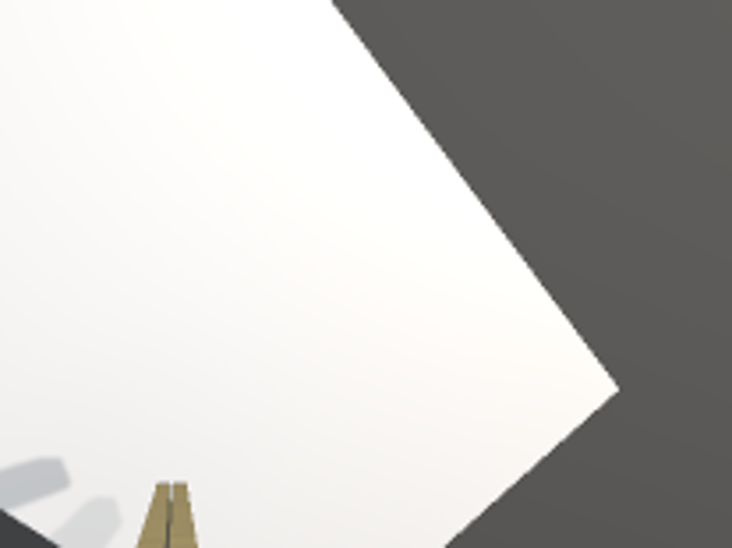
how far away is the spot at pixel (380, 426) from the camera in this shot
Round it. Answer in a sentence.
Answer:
The estimated depth of the spot at pixel (380, 426) from the camera is 18cm.
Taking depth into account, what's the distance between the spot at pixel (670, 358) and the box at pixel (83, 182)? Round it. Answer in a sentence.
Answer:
In the real scene, the spot at pixel (670, 358) and the box at pixel (83, 182) are separated by 30cm, point to point.
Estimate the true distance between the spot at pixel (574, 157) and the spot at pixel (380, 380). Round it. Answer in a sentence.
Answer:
A straight line from the spot at pixel (574, 157) to the spot at pixel (380, 380) would be 15cm long.
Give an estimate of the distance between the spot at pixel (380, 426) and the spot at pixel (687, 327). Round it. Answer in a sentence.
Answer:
The segment joining the spot at pixel (380, 426) and the spot at pixel (687, 327) has a length of 21cm.
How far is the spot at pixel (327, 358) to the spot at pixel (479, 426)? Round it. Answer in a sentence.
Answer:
A string stretched from the spot at pixel (327, 358) to the spot at pixel (479, 426) would measure 5cm.
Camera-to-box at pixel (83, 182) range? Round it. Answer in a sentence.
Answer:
The range from the camera to the box at pixel (83, 182) is 14cm.
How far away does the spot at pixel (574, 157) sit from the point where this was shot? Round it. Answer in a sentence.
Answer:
The spot at pixel (574, 157) is at a depth of 29cm.
